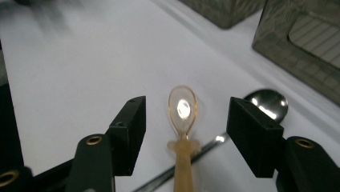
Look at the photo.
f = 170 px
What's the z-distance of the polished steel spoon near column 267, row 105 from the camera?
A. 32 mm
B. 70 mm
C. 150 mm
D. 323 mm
C.
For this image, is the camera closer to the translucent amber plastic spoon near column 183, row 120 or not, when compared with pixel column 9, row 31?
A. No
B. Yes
B.
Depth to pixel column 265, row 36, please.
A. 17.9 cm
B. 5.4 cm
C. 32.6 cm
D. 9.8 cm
A.
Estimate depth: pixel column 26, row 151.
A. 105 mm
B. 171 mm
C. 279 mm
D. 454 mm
B.
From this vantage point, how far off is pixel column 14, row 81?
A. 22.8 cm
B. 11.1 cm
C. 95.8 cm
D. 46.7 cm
A.
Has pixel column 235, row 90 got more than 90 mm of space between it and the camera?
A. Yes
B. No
A.
